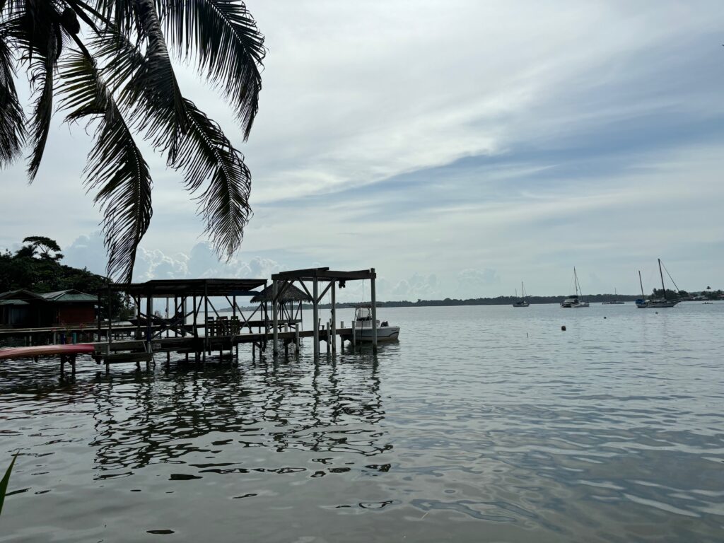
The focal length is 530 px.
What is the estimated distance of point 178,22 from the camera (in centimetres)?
622

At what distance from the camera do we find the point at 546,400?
15.2 metres

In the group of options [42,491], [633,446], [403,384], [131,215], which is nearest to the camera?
[131,215]

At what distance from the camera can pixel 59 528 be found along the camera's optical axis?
22.4 feet

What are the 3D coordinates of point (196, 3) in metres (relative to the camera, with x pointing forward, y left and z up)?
(6.27, 1.96, 3.16)

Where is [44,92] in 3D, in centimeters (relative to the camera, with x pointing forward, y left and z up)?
(655, 392, 221)

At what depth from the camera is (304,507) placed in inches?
292

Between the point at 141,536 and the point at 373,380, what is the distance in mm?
14479

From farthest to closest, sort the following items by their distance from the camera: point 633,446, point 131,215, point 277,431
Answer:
point 277,431, point 633,446, point 131,215

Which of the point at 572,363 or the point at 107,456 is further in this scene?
the point at 572,363

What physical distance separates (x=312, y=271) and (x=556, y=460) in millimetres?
20402

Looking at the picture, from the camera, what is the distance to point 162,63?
5.57 metres

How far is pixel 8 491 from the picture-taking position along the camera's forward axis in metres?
8.28

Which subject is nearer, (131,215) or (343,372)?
(131,215)

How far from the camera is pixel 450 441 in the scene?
10742 mm

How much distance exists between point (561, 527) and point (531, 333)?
50196 mm

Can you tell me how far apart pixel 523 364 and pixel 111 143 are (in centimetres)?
2300

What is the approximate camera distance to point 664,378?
63.8 feet

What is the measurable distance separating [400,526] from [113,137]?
19.1 ft

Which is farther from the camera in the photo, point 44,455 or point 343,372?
point 343,372

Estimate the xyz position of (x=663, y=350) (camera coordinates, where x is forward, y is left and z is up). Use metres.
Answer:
(31.16, -17.72, -4.63)

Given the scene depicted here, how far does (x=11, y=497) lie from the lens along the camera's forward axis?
7.95 meters

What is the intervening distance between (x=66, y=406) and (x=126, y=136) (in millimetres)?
12766
